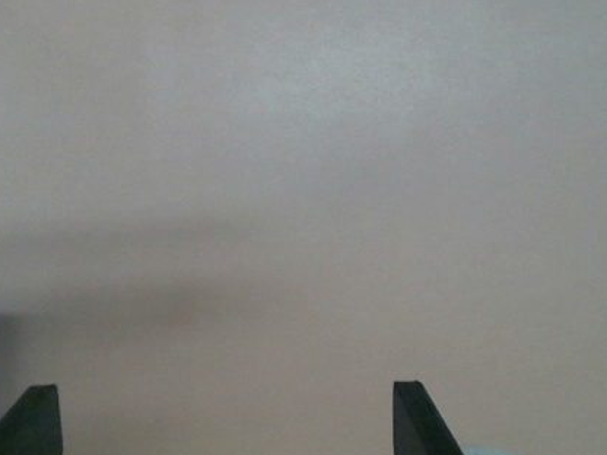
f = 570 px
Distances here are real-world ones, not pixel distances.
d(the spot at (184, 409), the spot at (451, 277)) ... 36.0 centimetres
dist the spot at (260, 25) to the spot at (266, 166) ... 16.2 centimetres
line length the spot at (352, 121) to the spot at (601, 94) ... 29.4 centimetres
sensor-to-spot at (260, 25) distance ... 62.6 centimetres
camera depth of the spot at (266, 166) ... 65.4 centimetres
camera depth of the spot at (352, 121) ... 65.3 centimetres
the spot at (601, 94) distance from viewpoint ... 67.0 centimetres
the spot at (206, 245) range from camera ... 66.5 centimetres
